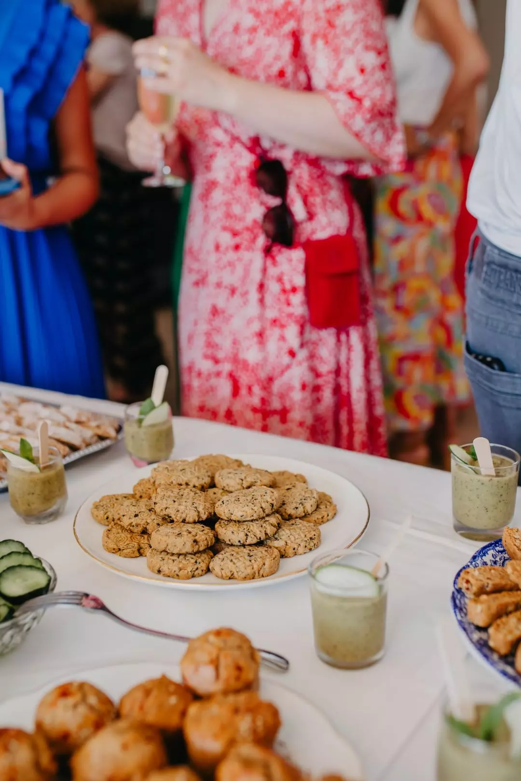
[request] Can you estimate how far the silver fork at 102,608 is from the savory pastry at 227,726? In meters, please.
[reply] 0.220 meters
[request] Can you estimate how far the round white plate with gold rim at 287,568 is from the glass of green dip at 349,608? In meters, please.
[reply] 0.133 meters
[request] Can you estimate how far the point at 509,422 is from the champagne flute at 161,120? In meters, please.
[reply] 0.666 meters
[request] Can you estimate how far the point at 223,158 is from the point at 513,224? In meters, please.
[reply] 0.531 meters
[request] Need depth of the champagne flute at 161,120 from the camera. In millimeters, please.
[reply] 1583 millimeters
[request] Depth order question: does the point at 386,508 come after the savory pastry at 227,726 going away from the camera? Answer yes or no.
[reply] yes
